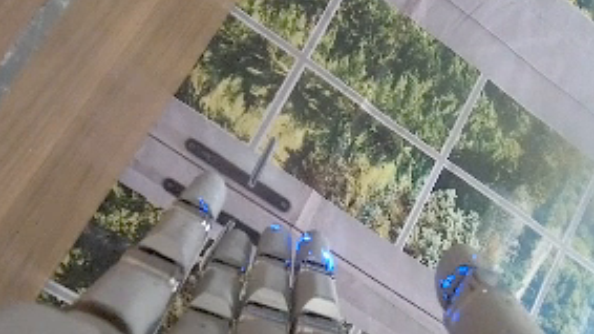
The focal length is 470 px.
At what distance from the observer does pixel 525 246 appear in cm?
55.8

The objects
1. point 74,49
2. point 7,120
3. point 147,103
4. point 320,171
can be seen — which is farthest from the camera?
point 320,171

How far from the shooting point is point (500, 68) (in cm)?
59.6

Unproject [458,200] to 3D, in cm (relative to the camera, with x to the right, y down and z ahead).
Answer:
(19.7, 3.9, 55.7)

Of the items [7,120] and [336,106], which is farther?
[336,106]

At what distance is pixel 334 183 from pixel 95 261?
26.0cm

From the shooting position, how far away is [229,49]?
54.7cm

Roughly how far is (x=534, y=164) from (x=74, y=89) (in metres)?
0.51

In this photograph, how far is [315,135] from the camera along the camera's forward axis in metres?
0.54

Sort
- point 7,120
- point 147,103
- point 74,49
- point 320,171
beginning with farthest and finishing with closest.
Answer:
point 320,171
point 147,103
point 74,49
point 7,120

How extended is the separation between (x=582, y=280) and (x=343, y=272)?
319 mm

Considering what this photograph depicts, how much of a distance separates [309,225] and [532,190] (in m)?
0.29

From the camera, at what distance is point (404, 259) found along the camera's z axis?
1.748ft

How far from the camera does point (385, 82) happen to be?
0.57 m

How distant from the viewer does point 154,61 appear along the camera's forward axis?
0.42m

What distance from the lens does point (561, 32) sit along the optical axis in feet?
2.03

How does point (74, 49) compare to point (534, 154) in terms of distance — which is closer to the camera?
point (74, 49)

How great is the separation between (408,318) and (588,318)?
0.25 meters

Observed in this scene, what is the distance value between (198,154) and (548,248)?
0.44m

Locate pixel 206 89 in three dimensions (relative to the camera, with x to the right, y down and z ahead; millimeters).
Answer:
(-93, -71, 533)

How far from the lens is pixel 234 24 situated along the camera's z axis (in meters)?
0.55

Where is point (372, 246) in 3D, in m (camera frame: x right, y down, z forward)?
(0.088, 0.087, 0.530)

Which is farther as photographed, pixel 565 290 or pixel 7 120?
pixel 565 290
